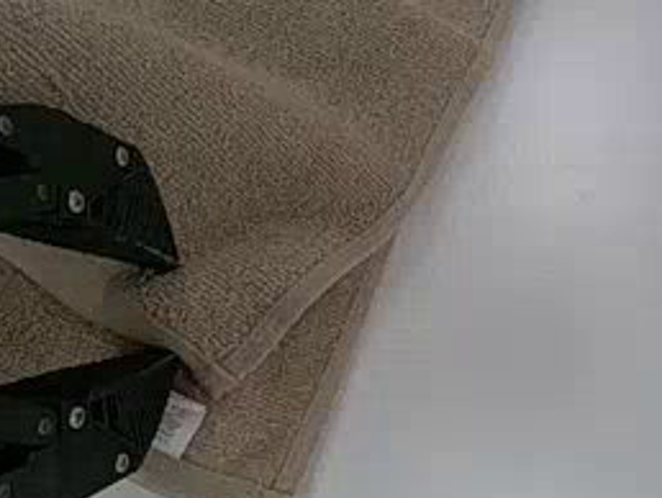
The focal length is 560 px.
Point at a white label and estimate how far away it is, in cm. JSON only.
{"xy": [178, 424], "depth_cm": 19.9}
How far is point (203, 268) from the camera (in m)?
0.197
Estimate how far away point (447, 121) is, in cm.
25.7
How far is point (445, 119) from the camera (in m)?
0.256
